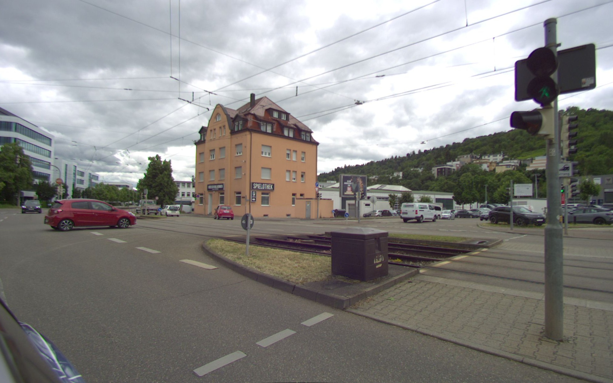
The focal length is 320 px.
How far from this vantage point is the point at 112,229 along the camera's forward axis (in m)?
15.9

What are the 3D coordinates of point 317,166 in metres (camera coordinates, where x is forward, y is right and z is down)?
(53.13, 2.55, -3.85)

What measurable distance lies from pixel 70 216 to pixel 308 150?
3986 cm

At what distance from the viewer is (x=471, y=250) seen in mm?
11345

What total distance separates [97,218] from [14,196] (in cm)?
7894

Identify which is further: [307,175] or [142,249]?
[307,175]

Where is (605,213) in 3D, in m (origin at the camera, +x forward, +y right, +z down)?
(27.01, 25.76, 1.90)

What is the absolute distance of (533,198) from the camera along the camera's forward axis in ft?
132

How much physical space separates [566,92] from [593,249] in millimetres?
10933

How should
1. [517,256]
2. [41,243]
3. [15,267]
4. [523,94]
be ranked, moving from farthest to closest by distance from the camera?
[41,243]
[517,256]
[15,267]
[523,94]

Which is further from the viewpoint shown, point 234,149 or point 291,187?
point 291,187

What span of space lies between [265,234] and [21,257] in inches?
377

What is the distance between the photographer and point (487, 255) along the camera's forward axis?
31.1 ft

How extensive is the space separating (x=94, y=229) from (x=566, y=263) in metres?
19.4

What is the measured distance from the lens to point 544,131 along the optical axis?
10.8 ft

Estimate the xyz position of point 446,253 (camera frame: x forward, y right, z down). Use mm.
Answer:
(9740, 4419, 1872)

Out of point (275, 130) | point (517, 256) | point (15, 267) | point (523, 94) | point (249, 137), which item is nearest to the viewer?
point (523, 94)

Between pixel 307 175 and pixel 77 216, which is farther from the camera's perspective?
pixel 307 175

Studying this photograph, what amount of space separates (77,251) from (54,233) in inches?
266

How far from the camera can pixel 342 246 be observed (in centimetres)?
1233

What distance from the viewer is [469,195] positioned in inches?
2629

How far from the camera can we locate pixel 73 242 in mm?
11365

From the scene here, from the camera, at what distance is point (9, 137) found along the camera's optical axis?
260 ft
